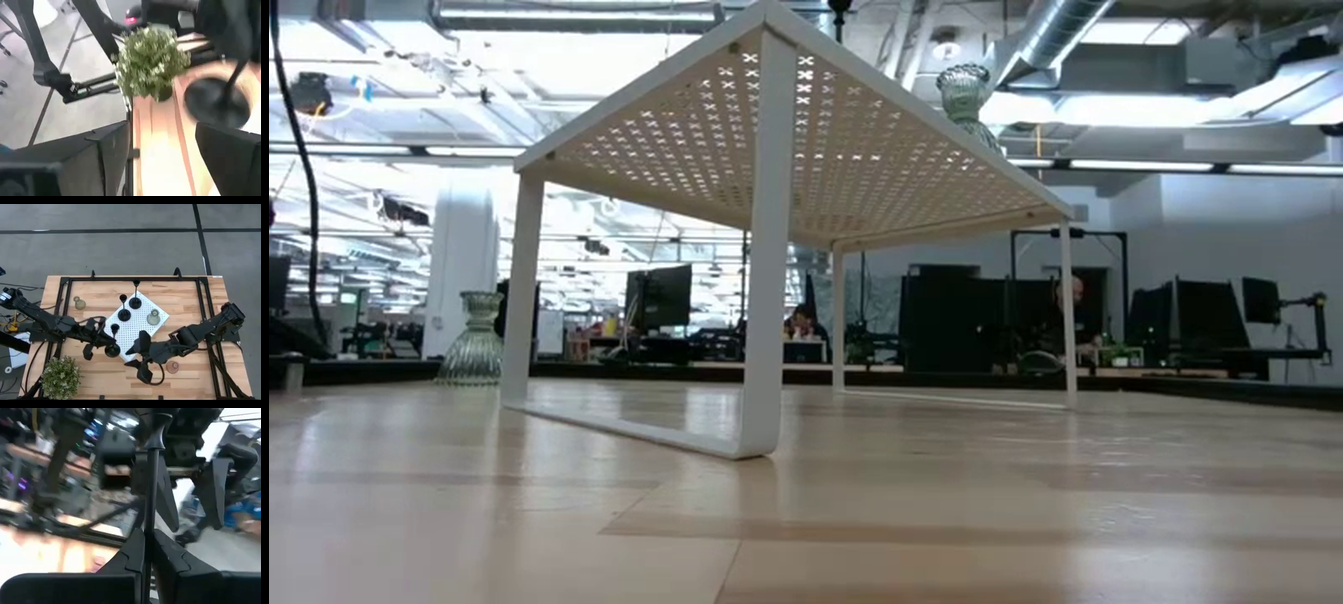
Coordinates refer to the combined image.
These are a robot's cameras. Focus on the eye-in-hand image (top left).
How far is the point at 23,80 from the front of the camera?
2.982 metres

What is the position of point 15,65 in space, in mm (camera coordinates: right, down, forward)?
(-2125, -601, 3474)

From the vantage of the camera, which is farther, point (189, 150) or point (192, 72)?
point (192, 72)

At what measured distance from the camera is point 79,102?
2134 mm

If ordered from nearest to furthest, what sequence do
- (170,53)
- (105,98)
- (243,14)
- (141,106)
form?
(243,14) → (170,53) → (141,106) → (105,98)

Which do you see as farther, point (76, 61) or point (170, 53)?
point (76, 61)

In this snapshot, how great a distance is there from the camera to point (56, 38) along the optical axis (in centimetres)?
359.8

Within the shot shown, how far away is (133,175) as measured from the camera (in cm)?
43.9

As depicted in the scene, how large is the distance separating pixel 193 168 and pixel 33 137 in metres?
2.088

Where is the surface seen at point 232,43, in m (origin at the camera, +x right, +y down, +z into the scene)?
(0.083, -0.045, 0.137)

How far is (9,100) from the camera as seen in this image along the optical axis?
9.098ft

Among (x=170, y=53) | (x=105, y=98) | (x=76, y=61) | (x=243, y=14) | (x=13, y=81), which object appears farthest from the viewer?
(x=13, y=81)

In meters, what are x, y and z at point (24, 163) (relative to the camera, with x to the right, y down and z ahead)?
(-0.023, 0.014, 0.041)

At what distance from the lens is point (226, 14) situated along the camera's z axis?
14.1 cm

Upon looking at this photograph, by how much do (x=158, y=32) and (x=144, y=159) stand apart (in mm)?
315

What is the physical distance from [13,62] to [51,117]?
2.142 meters

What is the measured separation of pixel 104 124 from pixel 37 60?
1.271 meters

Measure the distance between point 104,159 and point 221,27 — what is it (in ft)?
0.485

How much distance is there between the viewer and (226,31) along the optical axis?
14.2cm

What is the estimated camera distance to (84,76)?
2428 mm

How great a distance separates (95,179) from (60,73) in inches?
24.01

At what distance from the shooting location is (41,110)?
7.536 ft

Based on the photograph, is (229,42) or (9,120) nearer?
(229,42)
